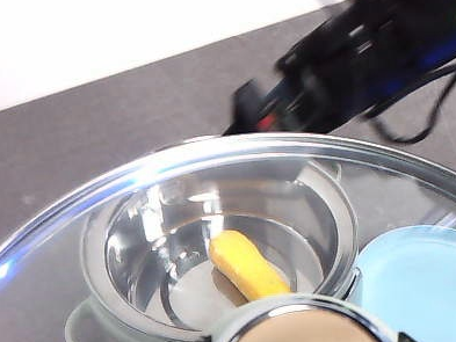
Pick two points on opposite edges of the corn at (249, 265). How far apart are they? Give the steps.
True size: about 3.7 cm
Edges: (233, 282), (260, 255)
Size in pixels = sqrt((260 - 233)^2 + (282 - 255)^2) = 38 px
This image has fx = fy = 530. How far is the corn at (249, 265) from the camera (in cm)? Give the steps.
Depth = focal length * true size / size in pixels = 530 * 3.7 / 38 = 51.6 cm
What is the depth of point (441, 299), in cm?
57.1
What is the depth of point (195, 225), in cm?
52.6
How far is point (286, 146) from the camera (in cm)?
26.0
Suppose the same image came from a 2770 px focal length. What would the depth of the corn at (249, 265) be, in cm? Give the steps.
Depth = focal length * true size / size in pixels = 2770 * 3.7 / 38 = 269.7 cm
